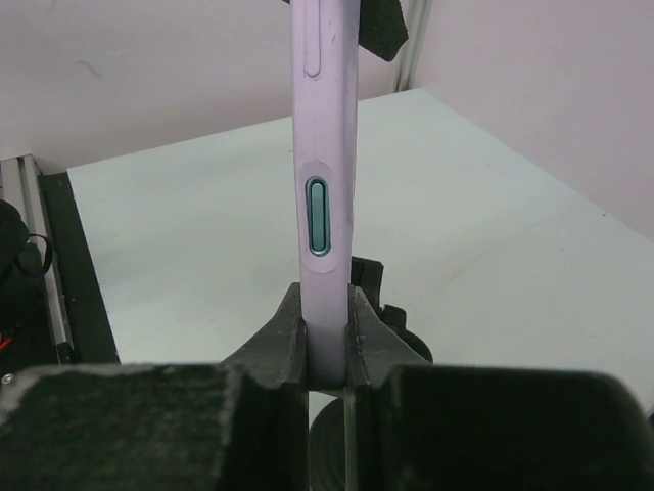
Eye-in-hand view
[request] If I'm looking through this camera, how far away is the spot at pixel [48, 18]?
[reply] Somewhere near 52.1 cm.
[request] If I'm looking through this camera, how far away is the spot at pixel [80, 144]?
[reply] Somewhere near 63.8 cm.
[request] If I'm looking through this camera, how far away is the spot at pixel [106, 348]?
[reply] Somewhere near 40.9 cm.
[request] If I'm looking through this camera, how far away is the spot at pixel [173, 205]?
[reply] Somewhere near 56.2 cm.
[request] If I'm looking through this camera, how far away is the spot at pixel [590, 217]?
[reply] Somewhere near 60.5 cm.
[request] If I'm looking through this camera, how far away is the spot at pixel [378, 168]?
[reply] Somewhere near 65.7 cm.
